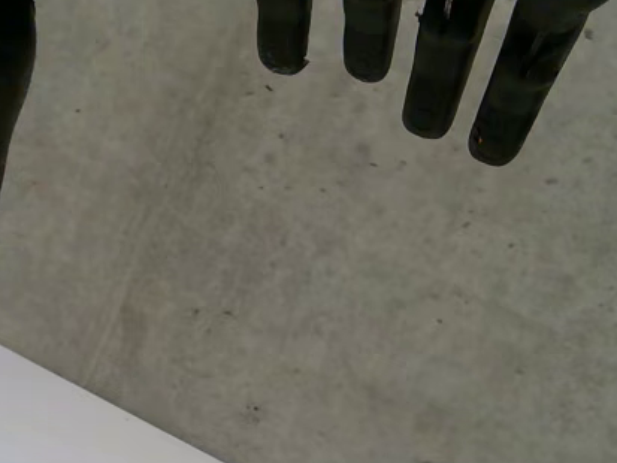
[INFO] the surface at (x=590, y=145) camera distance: 64 cm
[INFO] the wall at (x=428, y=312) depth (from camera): 66 cm
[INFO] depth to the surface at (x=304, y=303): 68 cm
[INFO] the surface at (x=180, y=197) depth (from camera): 70 cm
